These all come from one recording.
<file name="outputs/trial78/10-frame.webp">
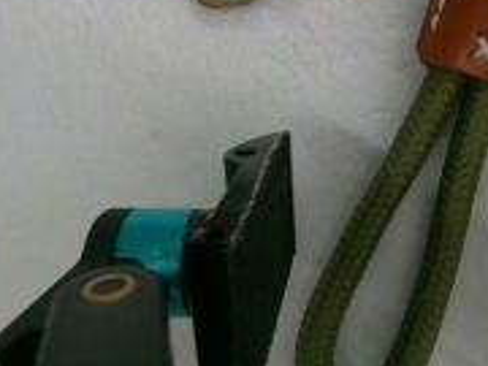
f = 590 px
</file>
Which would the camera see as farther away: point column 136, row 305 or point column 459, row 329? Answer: point column 459, row 329
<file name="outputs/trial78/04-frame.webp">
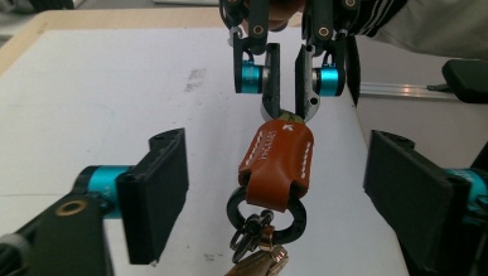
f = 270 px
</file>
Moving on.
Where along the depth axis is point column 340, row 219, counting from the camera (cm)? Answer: approximately 25.1cm
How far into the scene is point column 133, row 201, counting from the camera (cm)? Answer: approximately 7.0cm
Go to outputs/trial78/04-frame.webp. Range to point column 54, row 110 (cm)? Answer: approximately 36.0cm
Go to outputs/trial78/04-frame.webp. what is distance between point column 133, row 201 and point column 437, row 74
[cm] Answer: approximately 171.4cm
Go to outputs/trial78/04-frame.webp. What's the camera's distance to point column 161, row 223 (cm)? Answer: approximately 8.0cm
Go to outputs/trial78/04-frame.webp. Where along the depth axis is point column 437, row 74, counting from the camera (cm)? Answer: approximately 138.7cm
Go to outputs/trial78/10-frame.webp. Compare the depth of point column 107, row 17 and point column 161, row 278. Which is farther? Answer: point column 107, row 17
